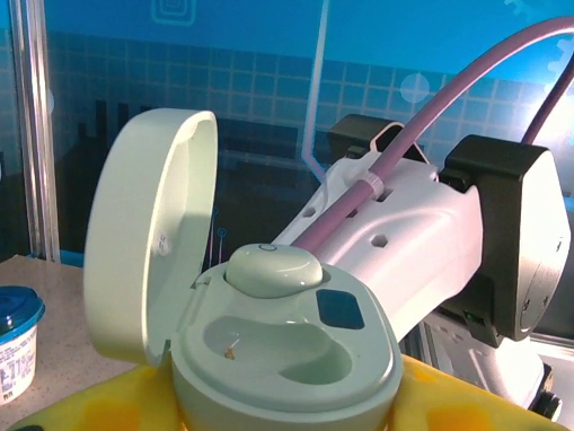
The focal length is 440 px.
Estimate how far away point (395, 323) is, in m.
0.164
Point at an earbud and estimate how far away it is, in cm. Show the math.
Pixel: (274, 271)
Edges: (226, 271), (321, 271)
Span in pixels = 321 - 226 = 95 px
Real span ≈ 2.0 cm
Distance from the camera = focal length · real span / span in pixels = 440 · 2.0 / 95 = 9.3 cm
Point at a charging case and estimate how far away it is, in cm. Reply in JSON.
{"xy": [285, 419], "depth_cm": 6.8}
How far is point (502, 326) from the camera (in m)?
0.213
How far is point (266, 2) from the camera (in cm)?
67.2
